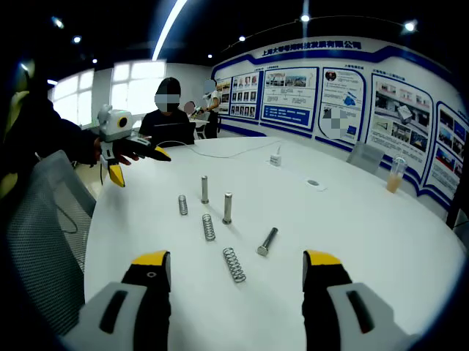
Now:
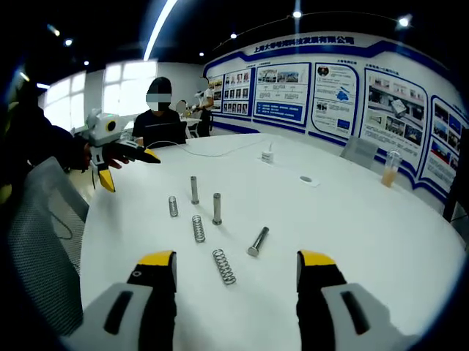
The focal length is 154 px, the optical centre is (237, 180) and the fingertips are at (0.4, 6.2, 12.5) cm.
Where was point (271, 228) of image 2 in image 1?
[280, 229]
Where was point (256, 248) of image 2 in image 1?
[265, 248]
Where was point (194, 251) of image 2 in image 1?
[204, 250]
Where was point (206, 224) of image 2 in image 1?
[216, 223]
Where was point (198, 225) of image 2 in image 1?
[208, 224]
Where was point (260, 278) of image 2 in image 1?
[268, 278]
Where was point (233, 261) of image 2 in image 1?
[243, 260]
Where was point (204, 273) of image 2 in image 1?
[213, 271]
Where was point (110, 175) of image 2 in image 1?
[120, 170]
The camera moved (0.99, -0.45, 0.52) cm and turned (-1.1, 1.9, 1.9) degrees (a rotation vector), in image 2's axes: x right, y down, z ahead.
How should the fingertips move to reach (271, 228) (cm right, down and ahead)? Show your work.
Match in image 1: (280, 229)
Lens distortion: small
With the camera's turn undone = (280, 229) rotated by (1.1, -1.9, -1.9) degrees = (276, 224)
Parallax in x = 276 - 271 = 5 px, too small to triangulate
Depth ~ 25.9 cm
Right of the camera ~ 6.1 cm
Down from the camera ~ 8.6 cm
From the fingertips = (right, down, depth) - fingertips = (6.1, 8.6, 25.9) - (0.4, 6.2, 12.5) = (5.7, 2.4, 13.4) cm
Between the fingers? no
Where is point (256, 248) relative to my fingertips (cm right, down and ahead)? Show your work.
Match in image 1: (265, 248)
Lens distortion: small
With the camera's turn undone = (265, 248) rotated by (1.1, -1.9, -1.9) degrees = (262, 243)
Parallax in x = 262 - 256 = 6 px, too small to triangulate
Depth ~ 19.8 cm
Right of the camera ~ 2.6 cm
Down from the camera ~ 9.5 cm
From the fingertips = (right, down, depth) - fingertips = (2.6, 9.5, 19.8) - (0.4, 6.2, 12.5) = (2.2, 3.3, 7.3) cm
Between the fingers? no
